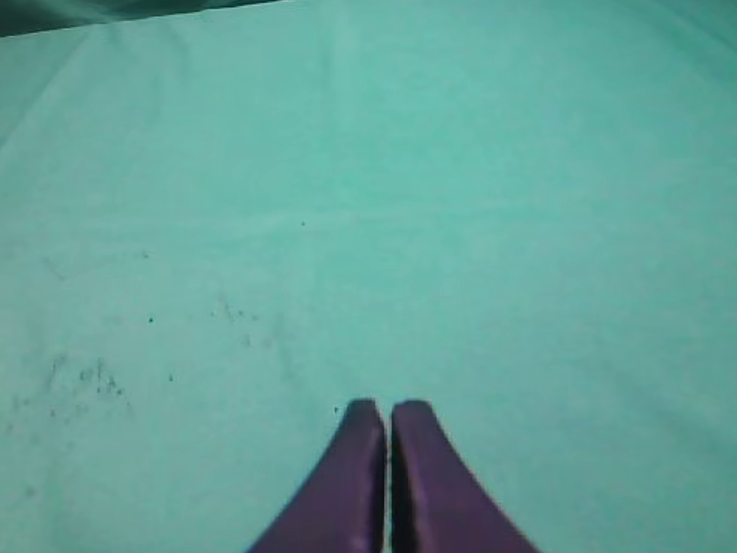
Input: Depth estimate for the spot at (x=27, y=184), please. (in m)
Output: ~0.477 metres
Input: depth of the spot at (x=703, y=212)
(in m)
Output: ~0.353 metres
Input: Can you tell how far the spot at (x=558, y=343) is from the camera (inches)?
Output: ~12.1 inches
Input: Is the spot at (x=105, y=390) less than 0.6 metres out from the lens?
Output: yes
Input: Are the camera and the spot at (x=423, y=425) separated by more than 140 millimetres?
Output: no
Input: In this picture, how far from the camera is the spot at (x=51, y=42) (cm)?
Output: ~66.8 centimetres
